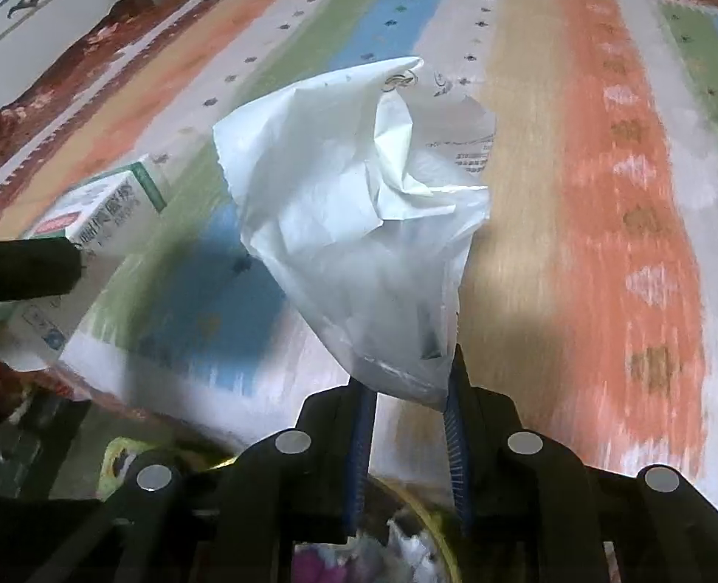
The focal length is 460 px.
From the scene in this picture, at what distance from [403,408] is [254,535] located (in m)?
0.24

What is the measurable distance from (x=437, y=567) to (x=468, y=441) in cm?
26.2

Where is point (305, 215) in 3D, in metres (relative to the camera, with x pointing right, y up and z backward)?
(-0.011, 0.015, -0.089)

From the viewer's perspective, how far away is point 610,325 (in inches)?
11.30

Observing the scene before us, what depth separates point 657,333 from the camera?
275mm

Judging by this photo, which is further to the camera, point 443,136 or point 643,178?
point 643,178

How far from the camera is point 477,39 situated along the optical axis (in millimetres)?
540

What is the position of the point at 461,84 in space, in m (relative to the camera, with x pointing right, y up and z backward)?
(0.117, 0.241, -0.480)

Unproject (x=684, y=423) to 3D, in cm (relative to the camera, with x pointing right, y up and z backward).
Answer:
(21.4, -9.5, -23.8)

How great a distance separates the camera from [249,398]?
12.70 inches

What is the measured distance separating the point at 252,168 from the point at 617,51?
62.8cm

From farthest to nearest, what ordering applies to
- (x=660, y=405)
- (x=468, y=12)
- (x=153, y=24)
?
(x=153, y=24)
(x=468, y=12)
(x=660, y=405)

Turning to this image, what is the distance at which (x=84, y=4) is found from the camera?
3.025 feet

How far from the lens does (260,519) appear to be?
64 millimetres

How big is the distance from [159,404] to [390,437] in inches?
7.90

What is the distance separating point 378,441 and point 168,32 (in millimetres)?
930

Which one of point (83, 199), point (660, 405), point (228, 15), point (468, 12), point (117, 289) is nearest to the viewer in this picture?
point (83, 199)

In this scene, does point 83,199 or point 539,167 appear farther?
point 539,167

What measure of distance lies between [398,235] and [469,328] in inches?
9.16

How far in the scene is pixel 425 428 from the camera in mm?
284

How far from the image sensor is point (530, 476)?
70 millimetres

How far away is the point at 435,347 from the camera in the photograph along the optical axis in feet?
0.31
